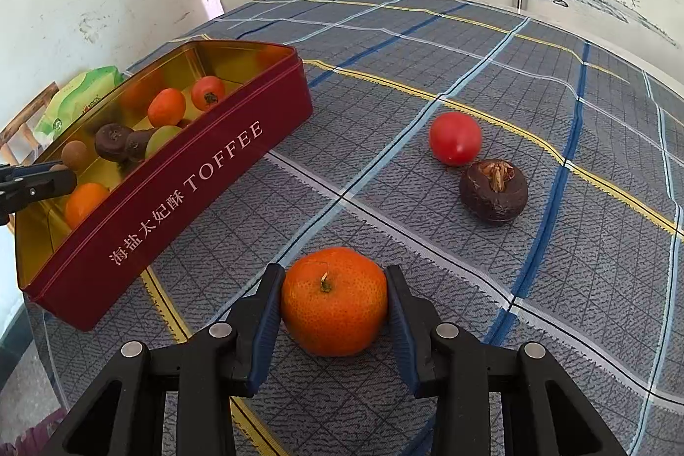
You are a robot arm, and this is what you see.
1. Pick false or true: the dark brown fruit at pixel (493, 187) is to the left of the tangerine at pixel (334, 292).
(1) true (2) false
2
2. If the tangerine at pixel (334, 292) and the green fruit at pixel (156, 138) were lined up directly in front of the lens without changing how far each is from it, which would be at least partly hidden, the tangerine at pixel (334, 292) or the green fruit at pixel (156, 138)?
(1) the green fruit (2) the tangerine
1
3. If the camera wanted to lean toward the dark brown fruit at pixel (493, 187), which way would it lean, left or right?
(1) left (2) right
2
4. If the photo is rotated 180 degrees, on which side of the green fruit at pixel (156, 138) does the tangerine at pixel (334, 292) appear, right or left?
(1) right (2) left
2
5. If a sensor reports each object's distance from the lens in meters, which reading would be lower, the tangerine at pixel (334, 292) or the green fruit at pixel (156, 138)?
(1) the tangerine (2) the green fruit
1
